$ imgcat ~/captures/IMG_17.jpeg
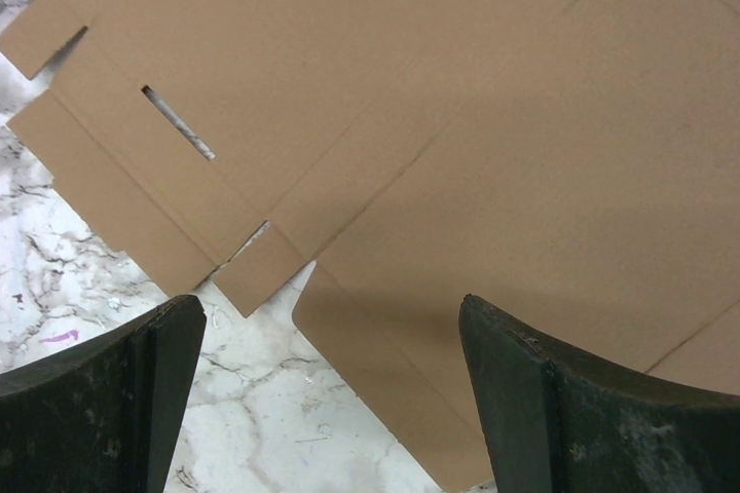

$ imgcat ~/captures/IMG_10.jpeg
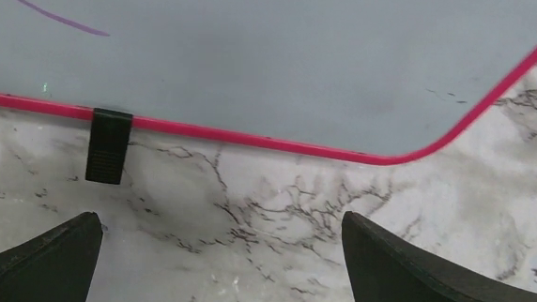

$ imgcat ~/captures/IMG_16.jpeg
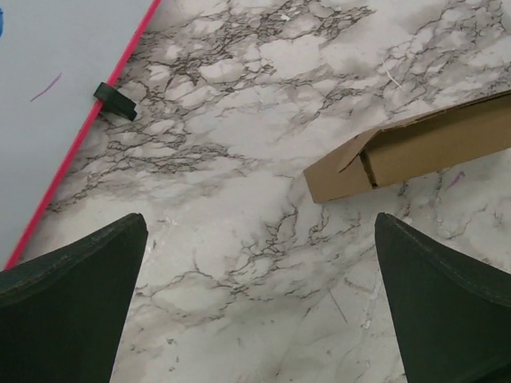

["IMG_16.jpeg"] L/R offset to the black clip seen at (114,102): 4.7 inches to the left
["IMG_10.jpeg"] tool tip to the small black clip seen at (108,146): 2.0 inches
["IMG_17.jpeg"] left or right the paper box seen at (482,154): Right
